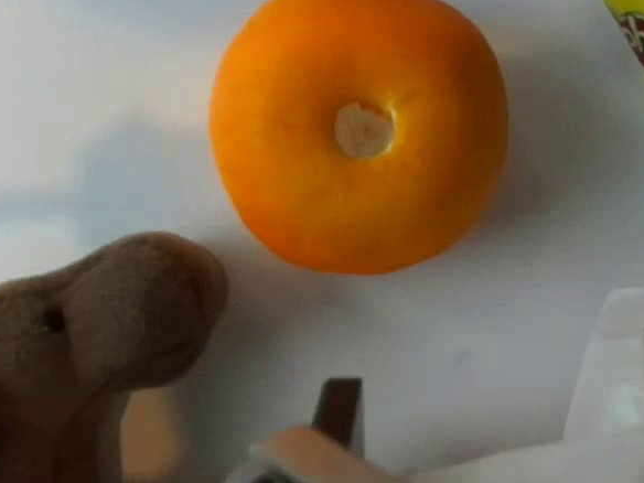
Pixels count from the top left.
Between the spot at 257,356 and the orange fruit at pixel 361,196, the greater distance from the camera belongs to the spot at 257,356.
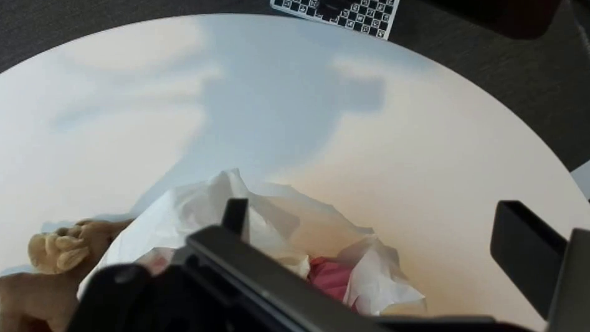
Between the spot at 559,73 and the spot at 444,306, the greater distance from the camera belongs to the spot at 559,73.
